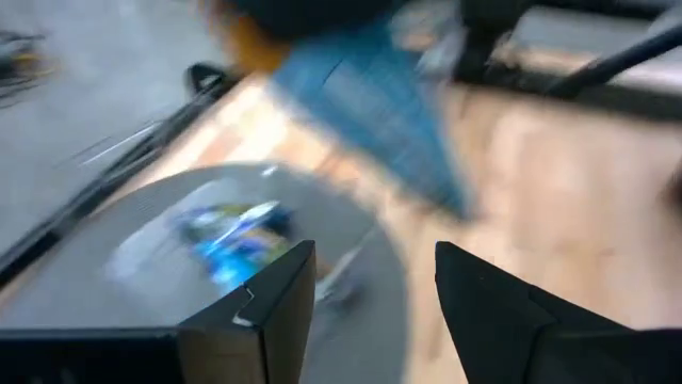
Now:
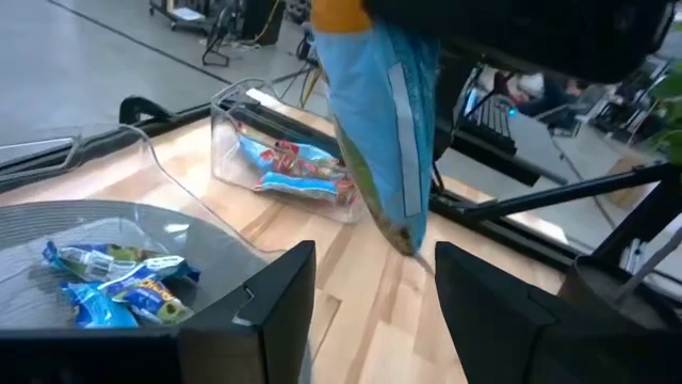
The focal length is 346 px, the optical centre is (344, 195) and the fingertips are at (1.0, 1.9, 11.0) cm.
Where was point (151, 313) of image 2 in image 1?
[258, 257]
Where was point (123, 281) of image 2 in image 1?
[231, 234]
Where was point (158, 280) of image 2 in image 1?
[261, 225]
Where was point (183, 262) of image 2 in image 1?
[277, 206]
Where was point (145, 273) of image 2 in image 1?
[248, 223]
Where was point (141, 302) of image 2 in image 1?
[250, 248]
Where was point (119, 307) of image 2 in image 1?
[234, 256]
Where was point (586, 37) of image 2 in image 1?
out of view
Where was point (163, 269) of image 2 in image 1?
[260, 216]
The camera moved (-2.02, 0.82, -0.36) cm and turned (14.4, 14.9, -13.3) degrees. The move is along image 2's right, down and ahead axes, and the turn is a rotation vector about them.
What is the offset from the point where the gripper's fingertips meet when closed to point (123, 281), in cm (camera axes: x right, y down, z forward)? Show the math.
Same point in image 1: (231, 234)
Lens distortion: small, but the parallax is too slight for a reliable depth
Depth ≈ 28.4 cm
Right of the camera ≈ -18.4 cm
Down from the camera ≈ 7.1 cm
Offset = (right, down, depth) - fingertips = (-18.4, 7.1, 28.4) - (1.0, 1.9, 11.0) = (-19.4, 5.2, 17.4) cm
Between the fingers? no
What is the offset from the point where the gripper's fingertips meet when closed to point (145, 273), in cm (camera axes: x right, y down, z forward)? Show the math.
Same point in image 1: (248, 223)
Lens distortion: small
Without the rotation = (248, 223) rotated by (-14.4, -14.9, 13.3) degrees = (118, 284)
Disparity in x = 118 - 145 = -27 px
Pixels from centre = 118 - 344 = -226 px
Depth = (focal length × move right - pixels from centre × move ahead) / disparity = (346 × (-2.02) - (-226) × (-0.36)) / (-27) = (-698.92 - 81.36) / (-27) = -780.28 / (-27) = 28.9 cm
Right of the camera ≈ -16.8 cm
Down from the camera ≈ 6.6 cm
Offset = (right, down, depth) - fingertips = (-16.8, 6.6, 28.9) - (1.0, 1.9, 11.0) = (-17.8, 4.7, 17.9) cm
Between the fingers? no
